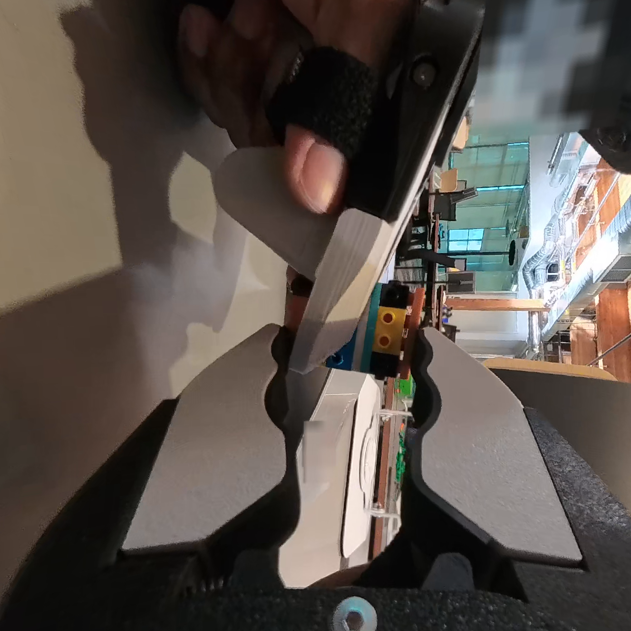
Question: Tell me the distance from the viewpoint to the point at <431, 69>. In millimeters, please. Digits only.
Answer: 105

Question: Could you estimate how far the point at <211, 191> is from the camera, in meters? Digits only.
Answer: 0.193

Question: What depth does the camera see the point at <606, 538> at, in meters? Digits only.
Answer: 0.056

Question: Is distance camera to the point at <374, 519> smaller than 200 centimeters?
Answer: Yes.

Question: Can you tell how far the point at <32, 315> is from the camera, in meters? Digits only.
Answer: 0.114

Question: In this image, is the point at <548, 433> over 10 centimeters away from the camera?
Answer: No.

